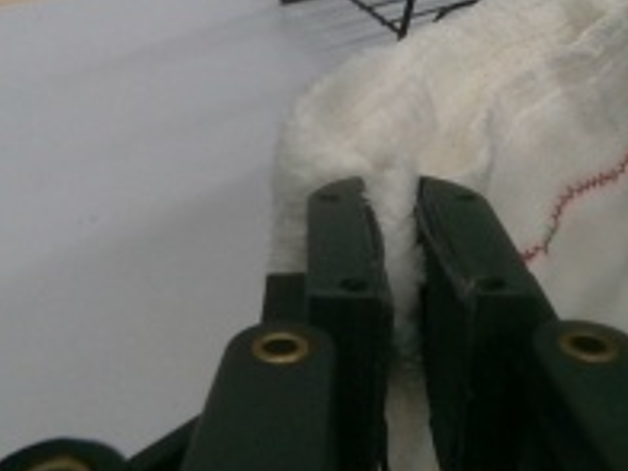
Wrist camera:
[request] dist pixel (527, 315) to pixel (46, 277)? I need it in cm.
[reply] 22.7
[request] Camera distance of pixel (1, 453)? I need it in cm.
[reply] 21.5
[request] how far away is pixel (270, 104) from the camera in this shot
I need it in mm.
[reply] 365
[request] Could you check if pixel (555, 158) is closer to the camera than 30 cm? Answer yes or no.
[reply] Yes
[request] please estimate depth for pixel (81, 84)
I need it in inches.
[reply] 13.8
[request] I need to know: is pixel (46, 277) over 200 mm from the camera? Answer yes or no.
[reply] Yes
